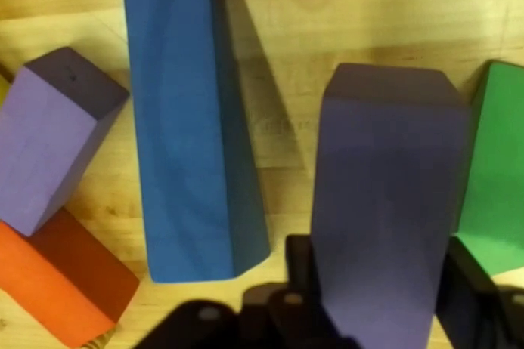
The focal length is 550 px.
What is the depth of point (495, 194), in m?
0.210
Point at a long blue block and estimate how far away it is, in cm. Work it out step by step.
Position in the image: (181, 129)
Endpoints: (133, 113), (243, 103)
Apparent size = sqrt((243 - 133)**2 + (113 - 103)**2) = 110 px
True size ~ 4.6 cm
Distance from the camera = focal length * true size / apparent size = 550 * 4.6 / 110 = 23.0 cm
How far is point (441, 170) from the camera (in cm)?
13.8
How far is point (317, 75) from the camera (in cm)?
24.2
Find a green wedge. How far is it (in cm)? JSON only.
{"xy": [518, 165], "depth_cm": 21.2}
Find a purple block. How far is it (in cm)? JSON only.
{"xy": [389, 189], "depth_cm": 14.2}
